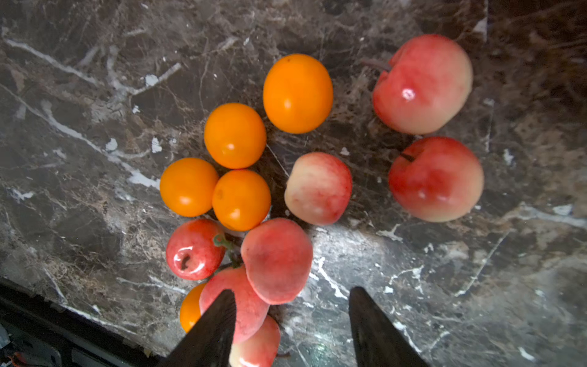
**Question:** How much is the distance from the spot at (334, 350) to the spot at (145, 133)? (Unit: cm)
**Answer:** 20.0 centimeters

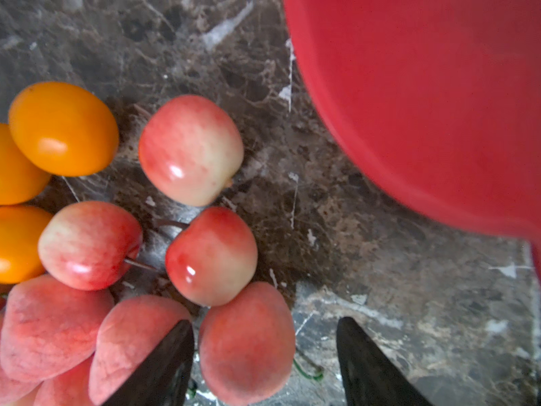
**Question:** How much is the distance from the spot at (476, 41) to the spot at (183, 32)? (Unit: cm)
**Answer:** 10.7 centimeters

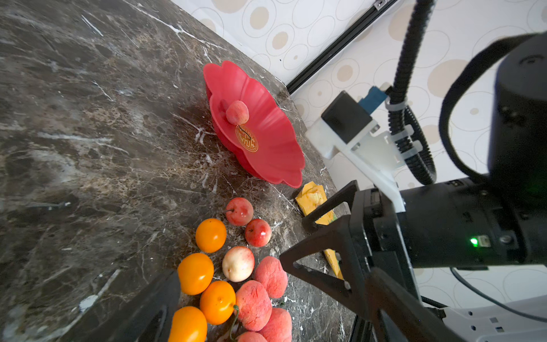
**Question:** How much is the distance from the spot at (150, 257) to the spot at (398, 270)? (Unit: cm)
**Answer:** 19.7 centimeters

